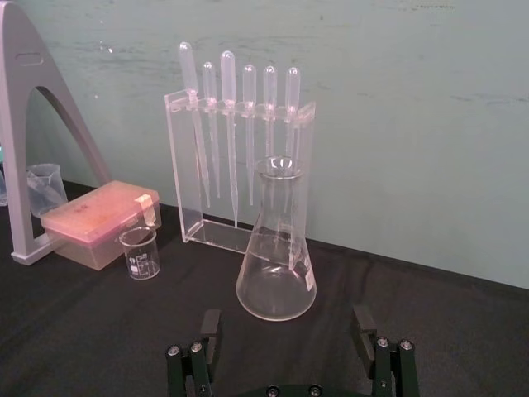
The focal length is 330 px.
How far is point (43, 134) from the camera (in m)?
0.954
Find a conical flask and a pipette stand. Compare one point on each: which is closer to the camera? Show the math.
Conical flask: at (276, 284), depth ≈ 32.2 cm
Pipette stand: at (210, 227), depth ≈ 45.5 cm
Compare the depths: 32.2 < 45.5
Closer: conical flask
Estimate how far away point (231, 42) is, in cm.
63.0
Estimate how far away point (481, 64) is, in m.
0.487
